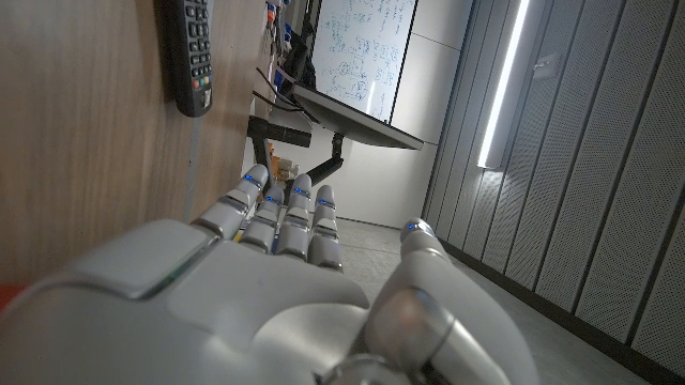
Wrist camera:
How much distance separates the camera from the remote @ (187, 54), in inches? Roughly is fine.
roughly 7 inches
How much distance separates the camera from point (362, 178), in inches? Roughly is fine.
roughly 92 inches
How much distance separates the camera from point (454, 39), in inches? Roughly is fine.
roughly 88 inches
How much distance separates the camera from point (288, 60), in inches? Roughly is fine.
roughly 57 inches
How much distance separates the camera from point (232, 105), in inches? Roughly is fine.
roughly 15 inches
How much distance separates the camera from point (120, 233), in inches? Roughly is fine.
roughly 7 inches
